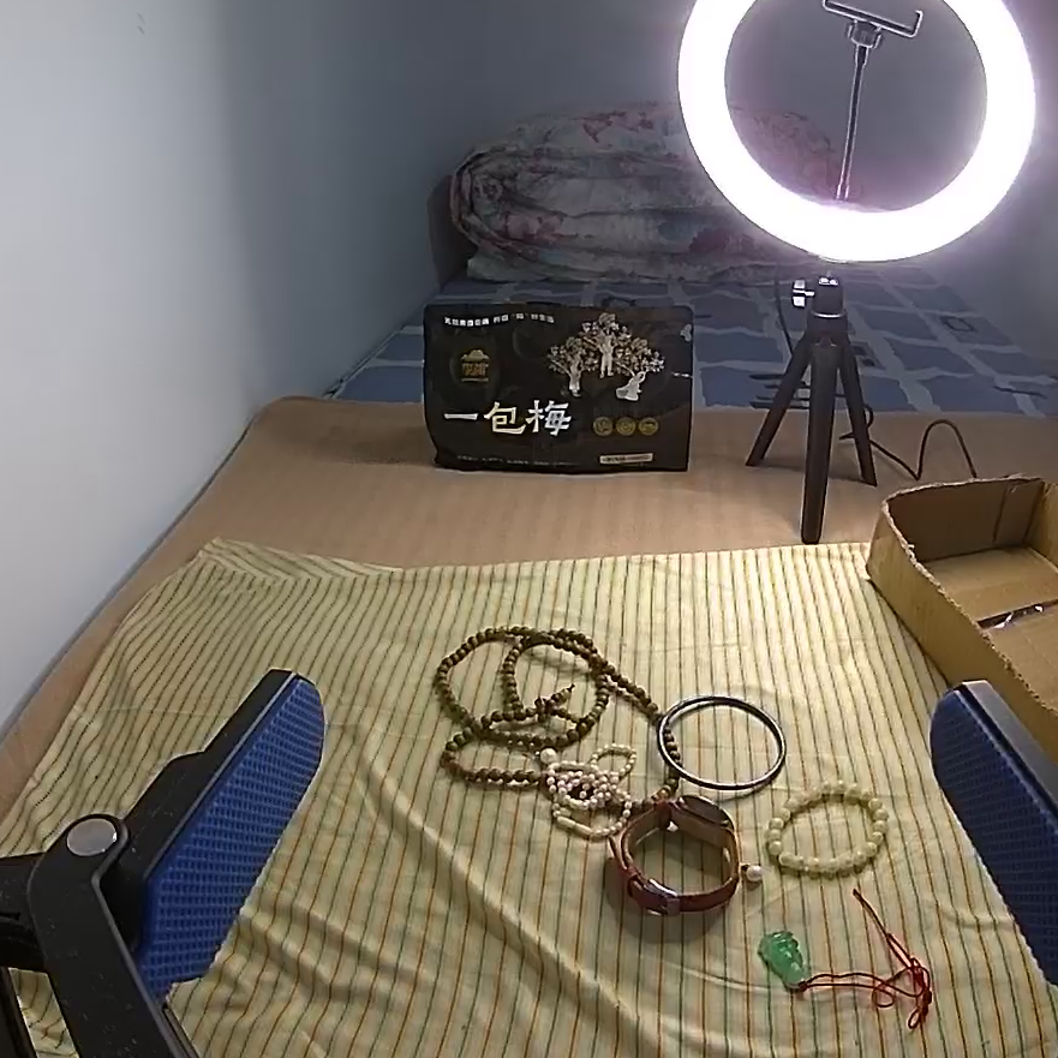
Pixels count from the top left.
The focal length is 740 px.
Which half of the photo could be discarded by mistake without losing the green pendant, right or left?
left
Would the green pendant appear on the left or right if this photo were shown unmirrored?
right
